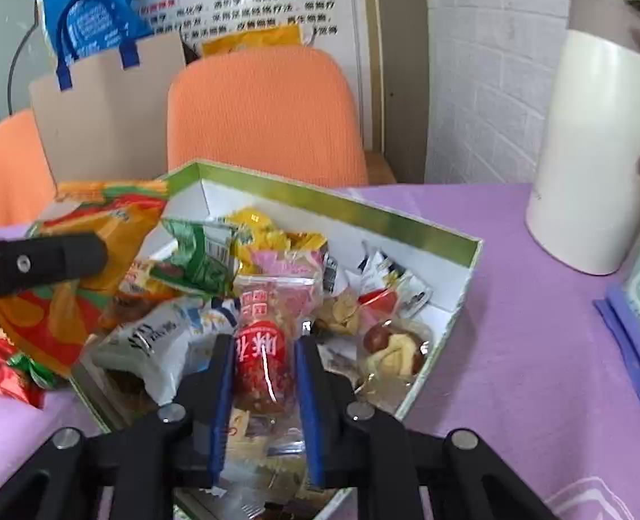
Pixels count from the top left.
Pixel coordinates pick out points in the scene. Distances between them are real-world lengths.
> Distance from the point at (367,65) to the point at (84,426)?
Best guess: 968 millimetres.
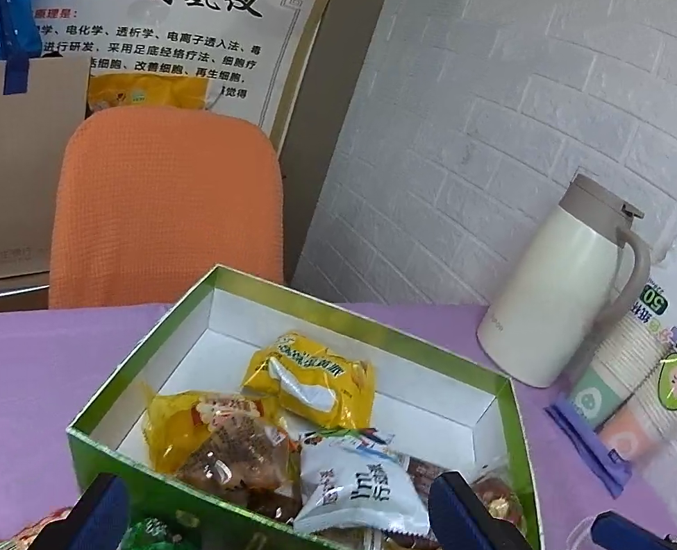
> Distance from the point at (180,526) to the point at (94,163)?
Best guess: 505 millimetres.
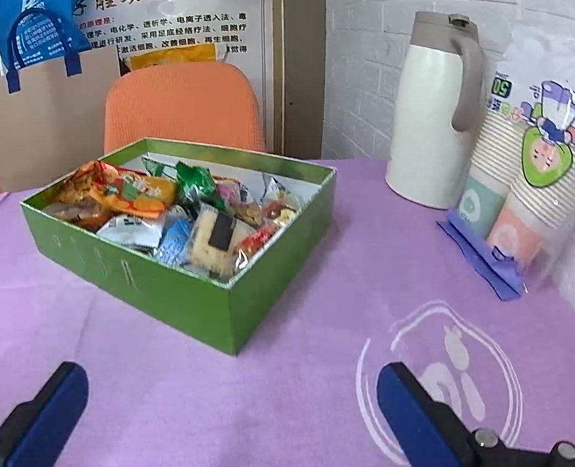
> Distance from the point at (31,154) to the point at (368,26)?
Best guess: 906 millimetres.
